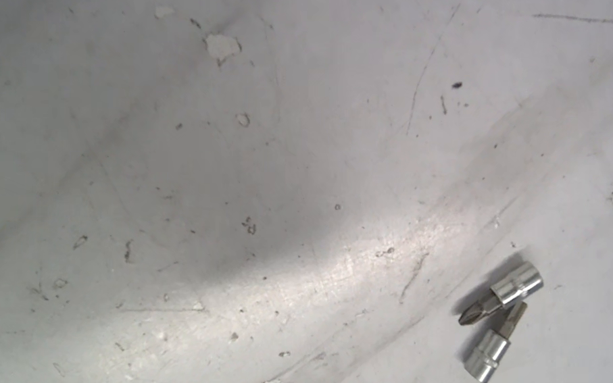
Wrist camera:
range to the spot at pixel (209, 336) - 14.7 cm
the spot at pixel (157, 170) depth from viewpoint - 13.3 cm
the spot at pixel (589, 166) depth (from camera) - 15.8 cm
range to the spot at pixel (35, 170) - 12.8 cm
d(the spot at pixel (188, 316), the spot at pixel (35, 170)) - 5.6 cm
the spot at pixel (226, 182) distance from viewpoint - 13.7 cm
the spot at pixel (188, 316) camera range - 14.4 cm
